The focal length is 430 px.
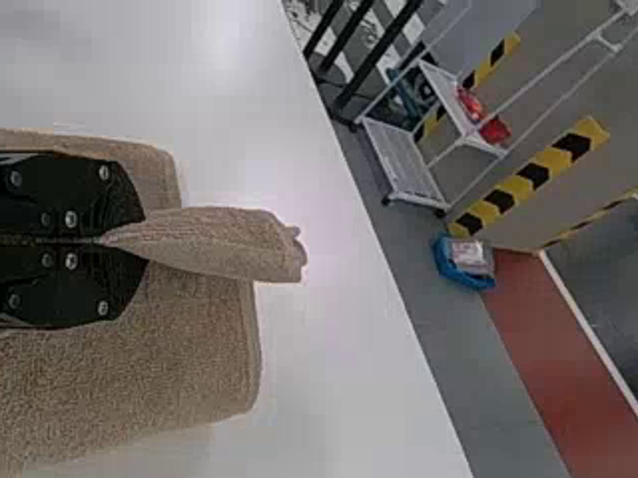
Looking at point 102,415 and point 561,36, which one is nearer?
point 102,415

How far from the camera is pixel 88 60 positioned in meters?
0.401

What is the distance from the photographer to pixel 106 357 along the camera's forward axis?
24.6cm

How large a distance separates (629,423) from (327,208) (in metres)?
2.519

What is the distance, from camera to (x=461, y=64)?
7.666 feet

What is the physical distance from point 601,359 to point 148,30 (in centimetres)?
279.8

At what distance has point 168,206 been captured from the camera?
13.13 inches

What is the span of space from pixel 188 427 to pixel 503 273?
2409mm

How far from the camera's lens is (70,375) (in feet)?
0.756

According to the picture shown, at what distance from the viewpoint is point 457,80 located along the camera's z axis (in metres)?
2.365

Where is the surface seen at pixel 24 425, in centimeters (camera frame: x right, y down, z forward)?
(-15.0, 9.5, 21.0)

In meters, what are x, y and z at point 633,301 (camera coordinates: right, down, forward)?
(2.290, 0.459, 3.297)

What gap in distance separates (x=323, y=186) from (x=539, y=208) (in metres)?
2.093

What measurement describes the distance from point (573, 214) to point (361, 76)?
1.352 metres

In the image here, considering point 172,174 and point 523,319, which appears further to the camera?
point 523,319

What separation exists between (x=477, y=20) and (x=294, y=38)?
73.58 inches

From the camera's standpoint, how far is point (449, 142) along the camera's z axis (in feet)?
7.760

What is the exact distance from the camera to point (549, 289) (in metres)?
2.619

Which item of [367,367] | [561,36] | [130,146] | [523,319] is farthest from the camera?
[523,319]

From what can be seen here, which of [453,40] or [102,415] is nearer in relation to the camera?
[102,415]

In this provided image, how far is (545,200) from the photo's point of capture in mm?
2198

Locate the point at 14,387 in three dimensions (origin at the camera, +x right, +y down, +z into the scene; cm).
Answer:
(-15.8, 7.7, 21.4)

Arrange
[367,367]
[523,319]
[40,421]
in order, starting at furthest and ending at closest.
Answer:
[523,319], [367,367], [40,421]
